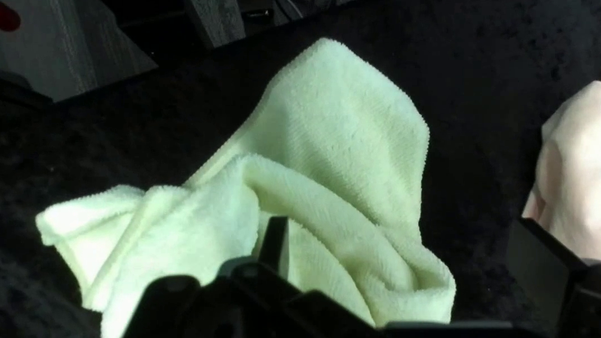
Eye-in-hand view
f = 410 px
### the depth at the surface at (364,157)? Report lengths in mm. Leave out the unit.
223

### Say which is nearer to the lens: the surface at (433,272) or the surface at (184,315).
surface at (184,315)

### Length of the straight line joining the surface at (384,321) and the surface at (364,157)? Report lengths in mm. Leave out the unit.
85

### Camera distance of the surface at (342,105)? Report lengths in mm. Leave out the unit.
219

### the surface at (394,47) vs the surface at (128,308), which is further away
surface at (394,47)

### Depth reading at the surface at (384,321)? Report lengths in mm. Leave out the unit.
202

